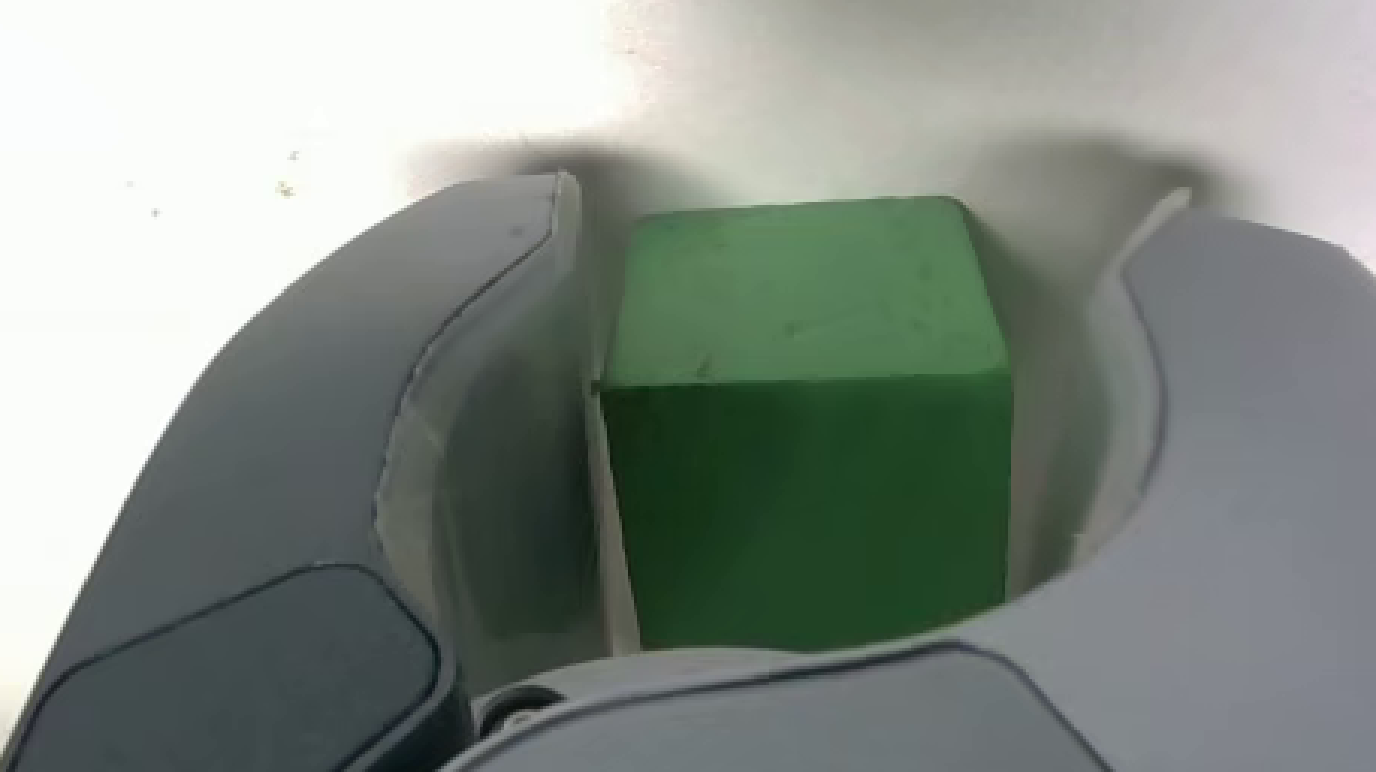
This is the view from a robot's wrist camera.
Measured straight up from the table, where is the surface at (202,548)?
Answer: The surface at (202,548) is 82 millimeters above the table.
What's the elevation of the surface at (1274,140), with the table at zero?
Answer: Relative to the table, the height of the surface at (1274,140) is 0 millimeters.
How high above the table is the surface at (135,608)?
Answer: The surface at (135,608) is 87 millimeters above the table.
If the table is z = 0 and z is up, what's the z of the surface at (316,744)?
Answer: The surface at (316,744) is 96 millimeters above the table.
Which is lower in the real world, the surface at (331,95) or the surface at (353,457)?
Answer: The one that's lower is the surface at (331,95).
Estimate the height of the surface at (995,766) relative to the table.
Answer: Relative to the table, the height of the surface at (995,766) is 98 millimeters.
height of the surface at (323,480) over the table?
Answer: The surface at (323,480) is 75 millimeters above the table.
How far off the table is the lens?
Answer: The camera is 137 millimeters above the table.
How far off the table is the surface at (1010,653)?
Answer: The surface at (1010,653) is 90 millimeters above the table.
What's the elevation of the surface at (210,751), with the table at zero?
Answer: Measured up from the table, the surface at (210,751) is at 97 millimeters.
